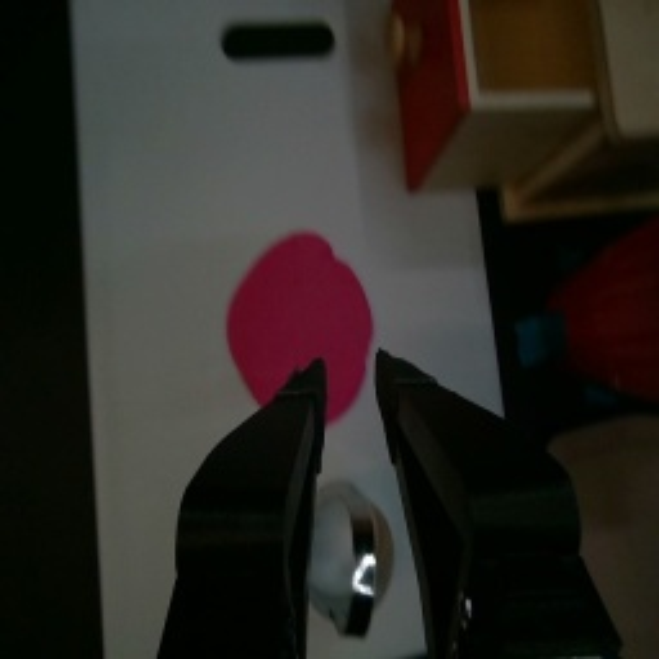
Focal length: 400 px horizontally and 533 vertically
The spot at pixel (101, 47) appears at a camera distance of 11 inches.
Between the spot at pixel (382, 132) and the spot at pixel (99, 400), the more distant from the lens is the spot at pixel (382, 132).
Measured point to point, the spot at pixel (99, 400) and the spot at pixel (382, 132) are 10 inches apart.
